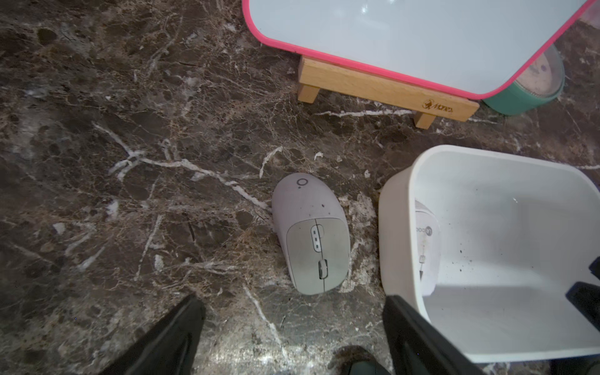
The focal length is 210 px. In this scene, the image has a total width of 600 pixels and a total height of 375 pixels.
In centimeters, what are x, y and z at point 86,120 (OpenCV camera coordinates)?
(-19.0, -5.7, 19.3)

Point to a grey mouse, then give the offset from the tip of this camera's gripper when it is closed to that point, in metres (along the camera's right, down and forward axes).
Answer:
(312, 233), offset (0.016, -0.013, 0.083)

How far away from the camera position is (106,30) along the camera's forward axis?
21.3 cm

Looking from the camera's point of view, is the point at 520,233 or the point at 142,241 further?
the point at 520,233

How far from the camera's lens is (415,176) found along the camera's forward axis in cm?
17.7

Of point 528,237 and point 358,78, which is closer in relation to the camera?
point 358,78

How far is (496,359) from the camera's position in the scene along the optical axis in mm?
162

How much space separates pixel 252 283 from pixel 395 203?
5.89 inches

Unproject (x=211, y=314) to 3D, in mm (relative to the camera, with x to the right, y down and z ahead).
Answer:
(-72, 105, 184)

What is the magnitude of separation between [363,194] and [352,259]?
2.67 inches

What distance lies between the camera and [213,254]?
0.635 feet

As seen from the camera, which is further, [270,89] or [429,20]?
[270,89]

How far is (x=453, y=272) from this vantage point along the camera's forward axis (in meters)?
0.238

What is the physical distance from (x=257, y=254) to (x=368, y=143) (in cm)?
17.3

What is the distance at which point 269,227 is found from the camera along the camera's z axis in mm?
209

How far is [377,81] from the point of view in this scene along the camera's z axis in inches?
7.60

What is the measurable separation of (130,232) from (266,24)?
204 mm

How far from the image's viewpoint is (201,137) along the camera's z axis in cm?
21.2
